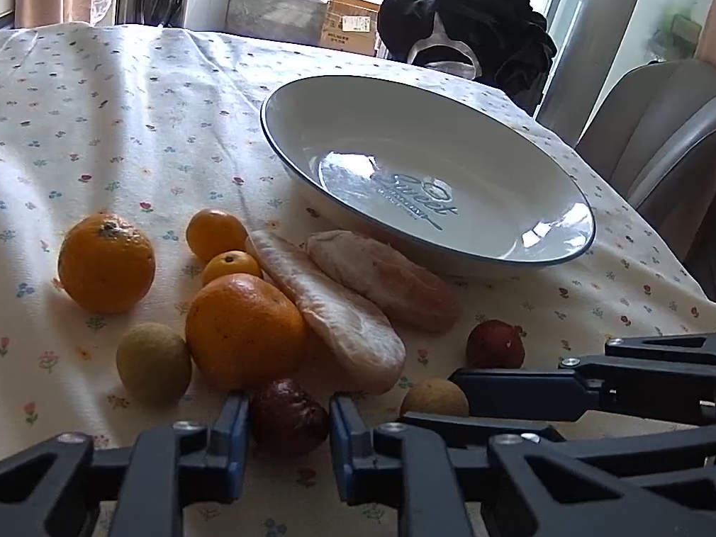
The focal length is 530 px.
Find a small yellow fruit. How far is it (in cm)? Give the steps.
Location: (237, 258)
Edge pixels: (203, 269), (256, 262)
Size in pixels = √((256 − 203)² + (269 − 262)²) = 53 px
Real size ≈ 2.1 cm
Depth = focal length × real size / size in pixels = 530 × 2.1 / 53 = 21.0 cm
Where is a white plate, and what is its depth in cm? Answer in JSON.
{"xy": [403, 165], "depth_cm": 34.3}
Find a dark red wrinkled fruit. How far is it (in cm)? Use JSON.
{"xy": [493, 341], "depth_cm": 20.8}
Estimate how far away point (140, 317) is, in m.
0.206
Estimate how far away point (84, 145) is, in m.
0.296
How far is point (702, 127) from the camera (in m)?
0.732
